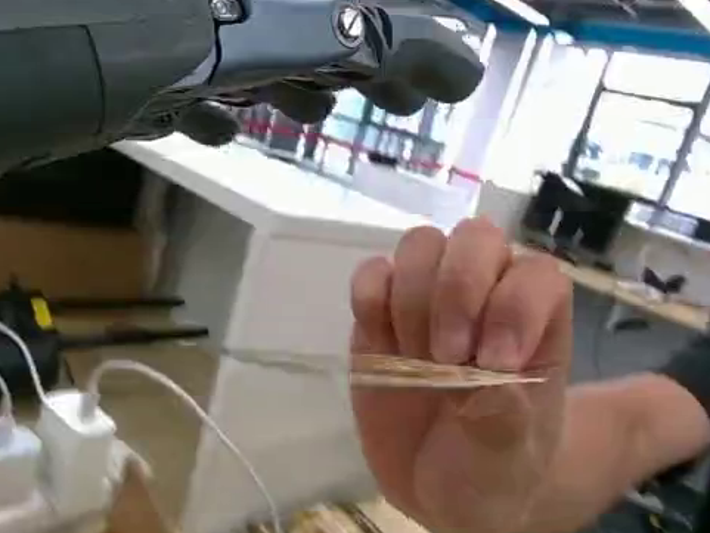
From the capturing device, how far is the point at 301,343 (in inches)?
17.38

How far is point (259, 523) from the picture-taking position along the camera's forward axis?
46.3 centimetres

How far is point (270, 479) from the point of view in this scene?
0.462 metres

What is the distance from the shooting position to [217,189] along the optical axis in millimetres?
441

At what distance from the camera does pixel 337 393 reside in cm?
48.4
